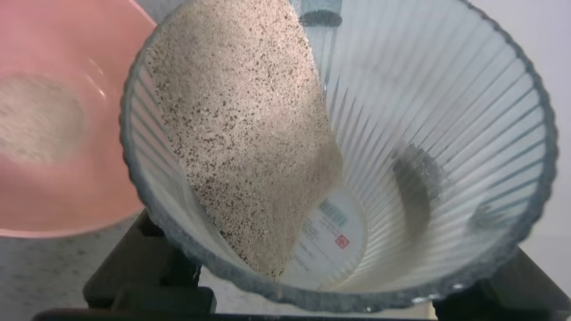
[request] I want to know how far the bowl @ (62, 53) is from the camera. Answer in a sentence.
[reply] I'd estimate 0.195 m.
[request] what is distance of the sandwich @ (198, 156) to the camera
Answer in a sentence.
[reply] I can't answer that: there isn't a sandwich in the photo.
